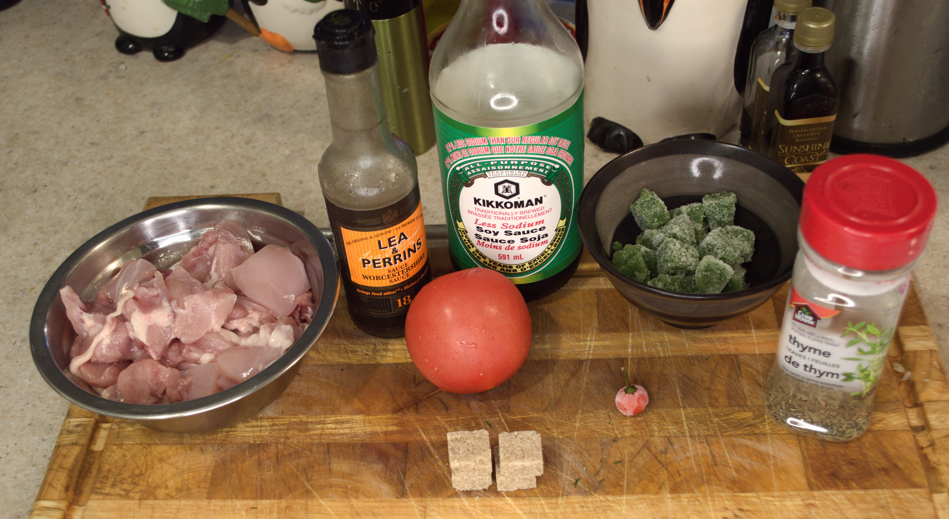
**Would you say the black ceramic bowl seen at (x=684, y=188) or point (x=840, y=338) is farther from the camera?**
the black ceramic bowl seen at (x=684, y=188)

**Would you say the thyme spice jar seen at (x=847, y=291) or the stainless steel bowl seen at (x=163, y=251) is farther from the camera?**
the stainless steel bowl

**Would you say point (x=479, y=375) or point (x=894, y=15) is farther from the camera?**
point (x=894, y=15)

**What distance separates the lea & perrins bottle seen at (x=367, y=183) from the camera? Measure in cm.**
52.3 centimetres

